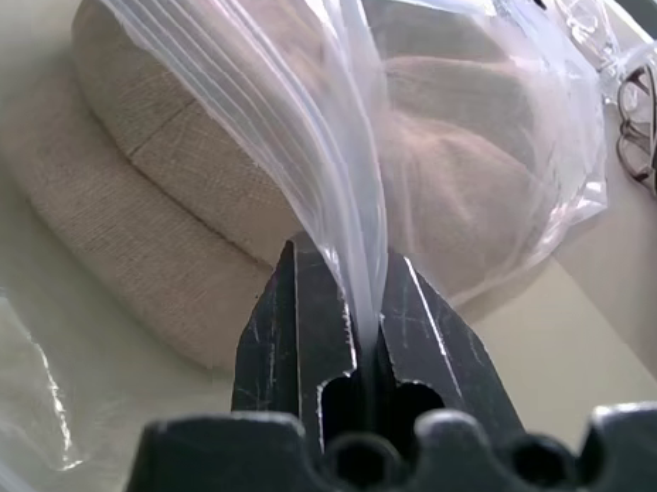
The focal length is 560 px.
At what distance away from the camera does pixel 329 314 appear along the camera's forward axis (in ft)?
0.24

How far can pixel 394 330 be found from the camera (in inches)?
2.83

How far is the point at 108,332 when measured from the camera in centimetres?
13.4

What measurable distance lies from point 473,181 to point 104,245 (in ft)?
0.41

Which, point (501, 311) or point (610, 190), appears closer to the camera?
point (501, 311)

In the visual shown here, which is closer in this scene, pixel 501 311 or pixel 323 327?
pixel 323 327

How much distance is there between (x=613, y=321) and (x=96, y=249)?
24.3cm

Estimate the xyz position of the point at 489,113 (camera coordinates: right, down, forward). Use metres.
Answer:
(0.061, -0.050, 0.214)

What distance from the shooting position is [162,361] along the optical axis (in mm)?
137

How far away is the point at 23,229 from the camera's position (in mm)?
136

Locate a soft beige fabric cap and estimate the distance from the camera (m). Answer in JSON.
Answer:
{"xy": [197, 167], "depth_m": 0.140}

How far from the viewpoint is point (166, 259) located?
0.451ft

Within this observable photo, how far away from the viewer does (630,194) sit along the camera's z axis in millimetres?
361

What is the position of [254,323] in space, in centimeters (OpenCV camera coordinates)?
(-1.0, 1.0, 7.4)

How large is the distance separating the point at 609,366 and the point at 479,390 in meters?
0.22

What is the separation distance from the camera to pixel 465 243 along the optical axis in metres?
0.19

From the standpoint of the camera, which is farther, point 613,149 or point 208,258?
point 613,149
